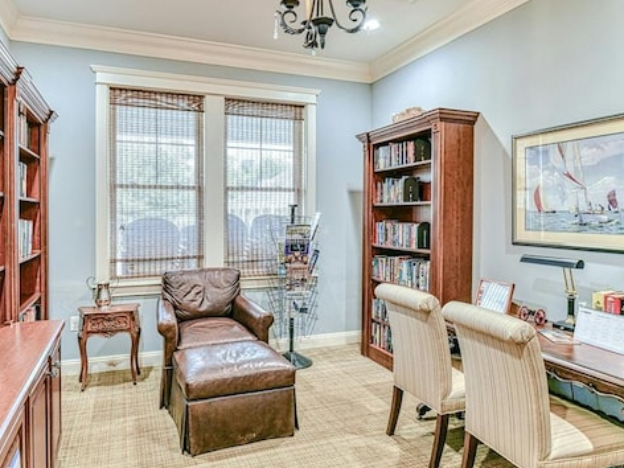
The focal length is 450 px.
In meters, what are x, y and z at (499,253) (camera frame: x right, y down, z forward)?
(1.36, 0.14, 3.42)

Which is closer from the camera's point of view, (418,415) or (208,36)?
(418,415)

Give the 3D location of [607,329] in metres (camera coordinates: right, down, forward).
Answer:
(1.47, 0.48, 2.39)

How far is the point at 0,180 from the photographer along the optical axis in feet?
7.18

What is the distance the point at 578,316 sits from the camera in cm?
256

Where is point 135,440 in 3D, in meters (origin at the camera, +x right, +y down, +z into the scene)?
(-1.09, 1.27, 2.70)

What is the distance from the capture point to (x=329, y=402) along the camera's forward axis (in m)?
3.38

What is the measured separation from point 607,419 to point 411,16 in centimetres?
305

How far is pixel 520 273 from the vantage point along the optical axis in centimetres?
326

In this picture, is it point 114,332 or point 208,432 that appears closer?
point 208,432

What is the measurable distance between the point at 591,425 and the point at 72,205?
3.82 meters

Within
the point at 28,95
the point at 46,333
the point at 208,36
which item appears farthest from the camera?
the point at 208,36

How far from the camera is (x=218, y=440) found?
261cm

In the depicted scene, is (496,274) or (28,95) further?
(496,274)

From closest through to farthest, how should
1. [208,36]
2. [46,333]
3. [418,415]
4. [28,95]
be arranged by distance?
1. [46,333]
2. [28,95]
3. [418,415]
4. [208,36]

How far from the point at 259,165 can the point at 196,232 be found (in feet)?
3.01

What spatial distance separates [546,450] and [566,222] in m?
1.50

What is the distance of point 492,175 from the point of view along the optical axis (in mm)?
3461

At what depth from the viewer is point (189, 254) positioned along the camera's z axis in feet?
13.6

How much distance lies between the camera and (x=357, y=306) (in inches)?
195

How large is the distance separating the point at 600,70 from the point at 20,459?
3.42m

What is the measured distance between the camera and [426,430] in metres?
3.00

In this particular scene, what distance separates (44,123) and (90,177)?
0.63 metres
